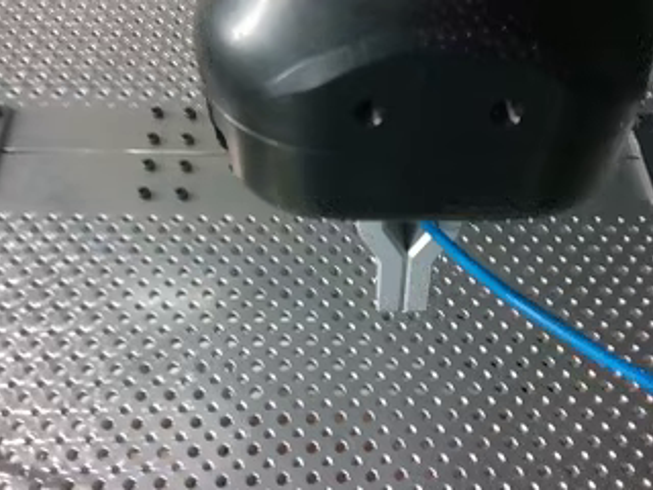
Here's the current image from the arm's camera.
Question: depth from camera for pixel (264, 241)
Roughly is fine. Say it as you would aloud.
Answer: twenty inches

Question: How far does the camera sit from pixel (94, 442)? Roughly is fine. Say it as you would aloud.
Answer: seventeen inches

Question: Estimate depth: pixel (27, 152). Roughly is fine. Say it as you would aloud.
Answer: twenty-two inches

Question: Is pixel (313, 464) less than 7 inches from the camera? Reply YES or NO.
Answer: NO

